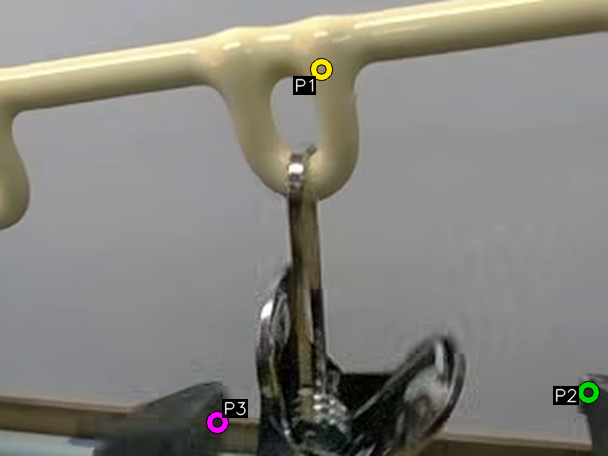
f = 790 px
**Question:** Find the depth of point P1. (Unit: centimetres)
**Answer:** 11.9cm

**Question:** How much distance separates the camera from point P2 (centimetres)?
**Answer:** 10.5cm

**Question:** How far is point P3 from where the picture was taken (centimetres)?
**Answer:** 10.4cm

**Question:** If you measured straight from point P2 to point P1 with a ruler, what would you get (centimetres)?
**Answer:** 6.0cm

